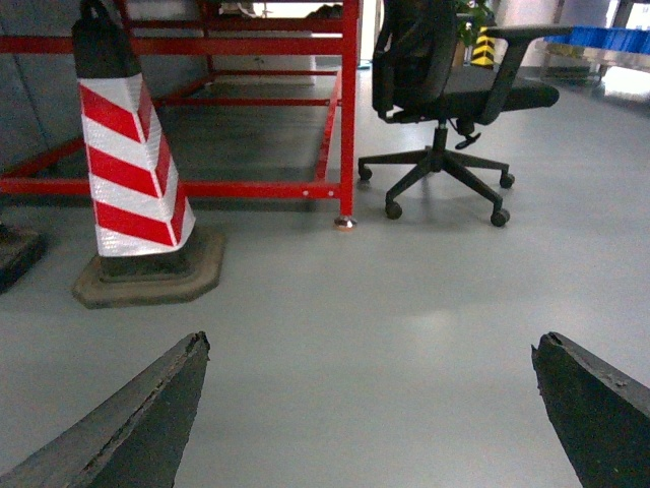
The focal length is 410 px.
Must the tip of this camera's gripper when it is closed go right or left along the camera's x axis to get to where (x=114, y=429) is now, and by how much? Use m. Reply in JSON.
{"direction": "left", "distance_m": 0.046}

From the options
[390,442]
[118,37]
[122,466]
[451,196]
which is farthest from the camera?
[451,196]

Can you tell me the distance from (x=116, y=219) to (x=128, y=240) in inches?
2.38

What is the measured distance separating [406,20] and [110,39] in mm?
893

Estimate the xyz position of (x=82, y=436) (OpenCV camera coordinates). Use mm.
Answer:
(-42, 31, 68)

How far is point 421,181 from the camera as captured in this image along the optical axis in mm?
1751

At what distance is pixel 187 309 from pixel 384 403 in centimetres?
53.9

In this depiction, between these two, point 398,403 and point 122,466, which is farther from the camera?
point 398,403

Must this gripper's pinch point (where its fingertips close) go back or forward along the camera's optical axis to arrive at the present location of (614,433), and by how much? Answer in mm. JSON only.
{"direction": "back", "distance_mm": 27}

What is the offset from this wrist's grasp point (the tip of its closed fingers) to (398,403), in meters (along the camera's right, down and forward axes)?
(0.121, 0.271, 0.694)

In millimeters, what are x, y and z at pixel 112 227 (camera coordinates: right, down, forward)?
(-547, -65, 1009)

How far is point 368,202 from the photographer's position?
1.561 m

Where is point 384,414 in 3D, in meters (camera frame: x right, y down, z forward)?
(0.100, 0.308, 0.776)

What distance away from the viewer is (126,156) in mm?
948

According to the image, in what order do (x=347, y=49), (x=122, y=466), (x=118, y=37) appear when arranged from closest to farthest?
(x=122, y=466)
(x=118, y=37)
(x=347, y=49)

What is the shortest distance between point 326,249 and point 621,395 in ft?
3.908

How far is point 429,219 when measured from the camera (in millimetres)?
1443

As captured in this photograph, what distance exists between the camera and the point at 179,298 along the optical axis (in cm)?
104.0

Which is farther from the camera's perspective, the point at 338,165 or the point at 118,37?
the point at 338,165

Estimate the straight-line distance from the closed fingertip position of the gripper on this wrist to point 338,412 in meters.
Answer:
0.736

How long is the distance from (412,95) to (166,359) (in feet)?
4.364

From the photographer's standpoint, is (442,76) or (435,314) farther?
(442,76)

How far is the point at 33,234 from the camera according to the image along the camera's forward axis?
1.215m

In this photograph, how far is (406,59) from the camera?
1.303 m

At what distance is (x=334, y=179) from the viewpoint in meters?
1.749

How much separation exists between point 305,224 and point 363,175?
46.3cm

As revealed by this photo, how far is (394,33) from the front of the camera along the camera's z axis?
1.371 metres
